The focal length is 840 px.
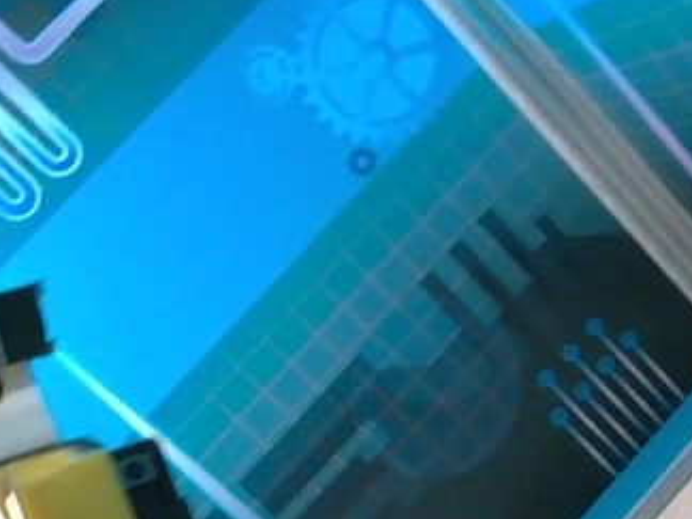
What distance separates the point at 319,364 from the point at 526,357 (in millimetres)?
217

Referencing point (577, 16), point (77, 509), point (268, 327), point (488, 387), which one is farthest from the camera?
point (488, 387)

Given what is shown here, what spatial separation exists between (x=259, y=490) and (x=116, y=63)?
1.387ft

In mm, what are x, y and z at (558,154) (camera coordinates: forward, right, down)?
(864, 211, -104)

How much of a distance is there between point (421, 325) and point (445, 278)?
52 millimetres

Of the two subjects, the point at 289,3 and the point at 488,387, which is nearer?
the point at 289,3

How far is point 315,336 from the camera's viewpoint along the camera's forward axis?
31.83 inches

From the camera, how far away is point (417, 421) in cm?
84.0

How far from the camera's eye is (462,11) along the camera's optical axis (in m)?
0.81

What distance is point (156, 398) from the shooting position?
2.526 ft

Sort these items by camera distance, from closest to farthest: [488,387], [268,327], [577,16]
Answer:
[577,16]
[268,327]
[488,387]

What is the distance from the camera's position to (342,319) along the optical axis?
815mm

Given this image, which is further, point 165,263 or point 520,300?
point 520,300

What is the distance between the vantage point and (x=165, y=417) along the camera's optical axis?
77.3cm

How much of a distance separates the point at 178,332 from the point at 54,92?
0.24m

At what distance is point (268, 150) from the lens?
78.7cm

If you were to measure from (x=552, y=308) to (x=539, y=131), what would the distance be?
0.18m

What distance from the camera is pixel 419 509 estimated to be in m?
0.84

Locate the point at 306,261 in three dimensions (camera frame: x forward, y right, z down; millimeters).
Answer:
(803, -39, 2)

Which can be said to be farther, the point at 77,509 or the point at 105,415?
the point at 105,415

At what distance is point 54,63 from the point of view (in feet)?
2.39

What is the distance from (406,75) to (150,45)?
244mm

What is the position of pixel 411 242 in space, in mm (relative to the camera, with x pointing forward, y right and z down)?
(829, 62, -16)
